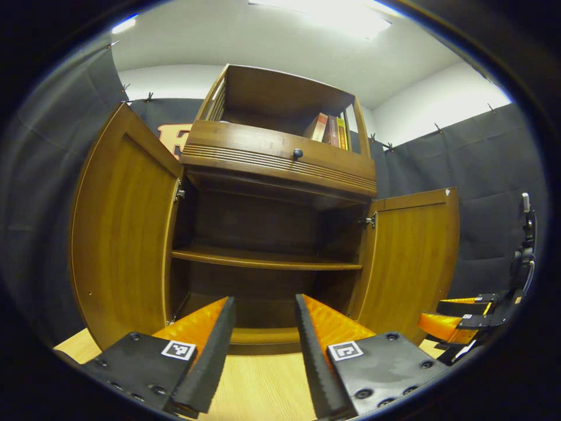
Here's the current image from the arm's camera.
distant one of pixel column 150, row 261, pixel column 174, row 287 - Pixel column 174, row 287
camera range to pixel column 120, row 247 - 19 centimetres
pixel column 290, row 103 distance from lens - 75 centimetres
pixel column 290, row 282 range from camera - 81 centimetres
